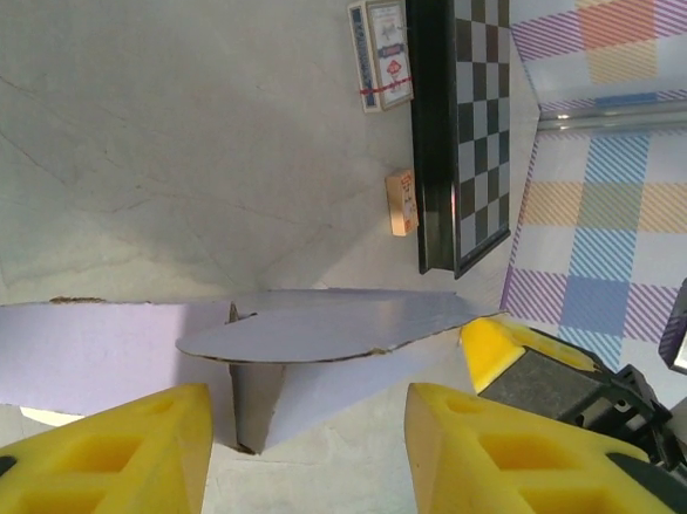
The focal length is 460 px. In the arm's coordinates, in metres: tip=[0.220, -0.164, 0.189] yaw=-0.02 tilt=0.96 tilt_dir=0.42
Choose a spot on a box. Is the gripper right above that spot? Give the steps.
Box: at (378, 21)
Where the gripper would land: (288, 401)
Error right in the image ≈ 0.274 m
Error up in the image ≈ 0.182 m
Image right, in the arm's axes = (cos(yaw), sin(yaw)) = (cos(-0.02), sin(-0.02)) = (1.000, -0.020)
Image up, in the arm's axes = (-sin(yaw), cos(yaw)) = (0.020, 1.000)
Move = error right · image right + error up · image up = 0.274 · (1.000, -0.020) + 0.182 · (0.020, 1.000) = (0.278, 0.177) m
New position = tip + move = (0.220, -0.164) + (0.278, 0.177) = (0.498, 0.013) m
Length of the move = √(0.278² + 0.177²) = 0.330 m
Lined up (within 0.02 m)? 0.330 ≥ 0.02, so no
